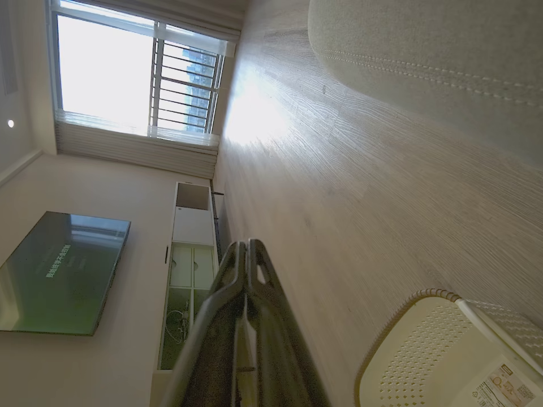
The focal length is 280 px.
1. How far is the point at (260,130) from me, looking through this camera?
Approximately 185.8 cm.
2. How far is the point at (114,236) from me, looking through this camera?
Approximately 217.9 cm.
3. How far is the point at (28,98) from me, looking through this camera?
Approximately 285.9 cm.
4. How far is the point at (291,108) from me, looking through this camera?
Approximately 137.3 cm.
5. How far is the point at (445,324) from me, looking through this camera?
Approximately 42.9 cm.
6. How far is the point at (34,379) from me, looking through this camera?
Approximately 127.5 cm.
